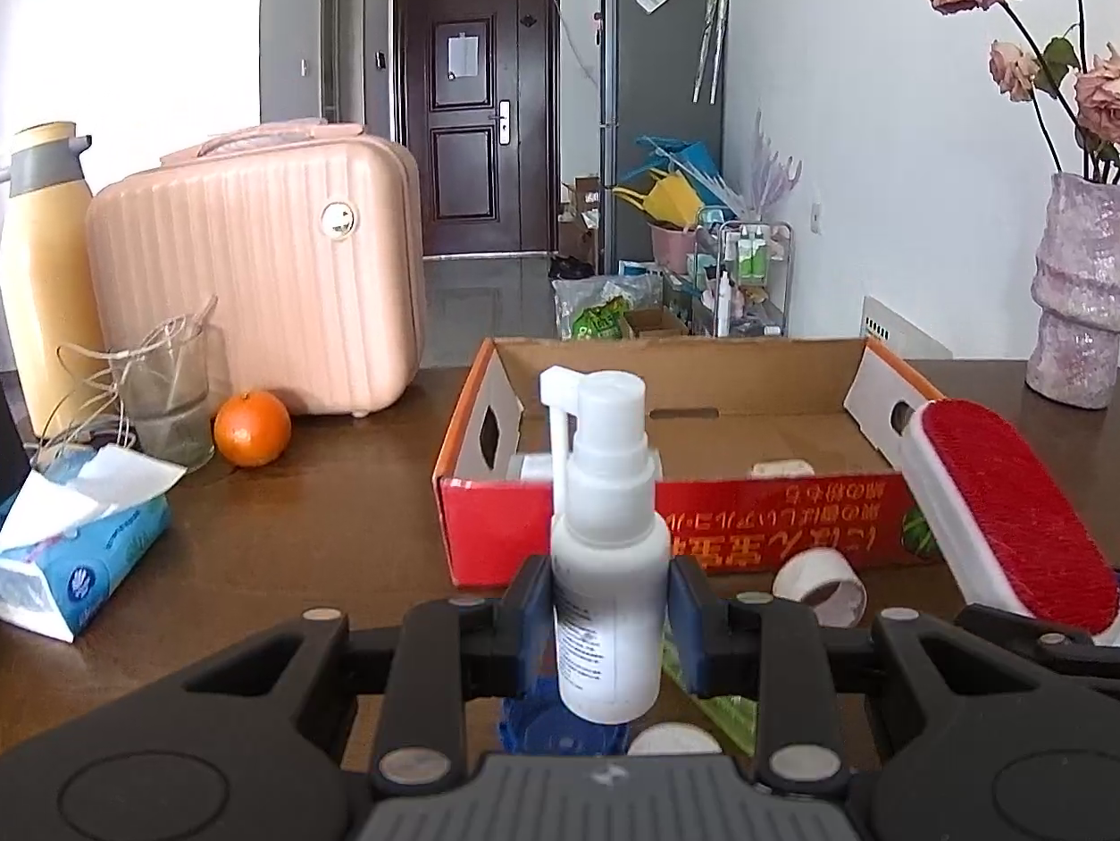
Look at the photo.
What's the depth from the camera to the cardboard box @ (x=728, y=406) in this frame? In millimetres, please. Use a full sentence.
The z-distance from the camera to the cardboard box @ (x=728, y=406) is 569 mm.
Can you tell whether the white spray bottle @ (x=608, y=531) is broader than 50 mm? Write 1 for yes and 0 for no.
0
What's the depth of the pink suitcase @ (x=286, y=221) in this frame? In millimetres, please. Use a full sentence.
In this image, the depth of the pink suitcase @ (x=286, y=221) is roughly 466 mm.
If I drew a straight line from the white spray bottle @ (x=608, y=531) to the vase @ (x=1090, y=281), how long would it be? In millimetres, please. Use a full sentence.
Measured point to point, the white spray bottle @ (x=608, y=531) and the vase @ (x=1090, y=281) are 646 mm apart.
